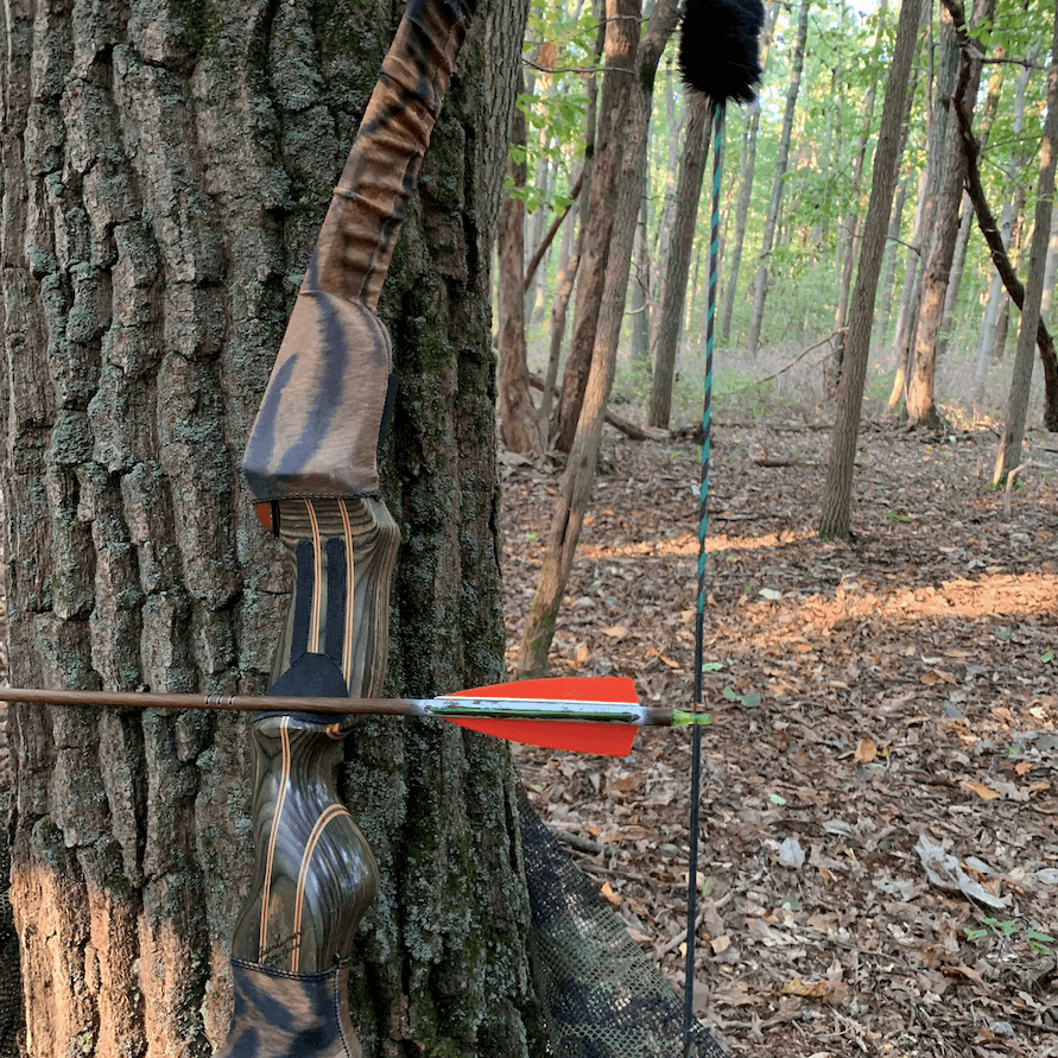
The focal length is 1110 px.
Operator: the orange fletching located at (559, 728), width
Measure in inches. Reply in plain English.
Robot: The width of the orange fletching located at (559, 728) is 1.7 inches.
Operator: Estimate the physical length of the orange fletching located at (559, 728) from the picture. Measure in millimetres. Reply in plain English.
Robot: The object referred to as the orange fletching located at (559, 728) is roughly 116 millimetres long.
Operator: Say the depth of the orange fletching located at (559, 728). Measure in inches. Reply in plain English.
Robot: The estimated depth of the orange fletching located at (559, 728) from the camera is 27.0 inches.
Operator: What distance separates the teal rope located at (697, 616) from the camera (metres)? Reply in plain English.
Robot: Looking through the camera, the teal rope located at (697, 616) is about 0.752 metres away.
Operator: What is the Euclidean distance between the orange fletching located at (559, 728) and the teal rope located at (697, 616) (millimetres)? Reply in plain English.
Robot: Between the orange fletching located at (559, 728) and the teal rope located at (697, 616), the distance is 132 millimetres.
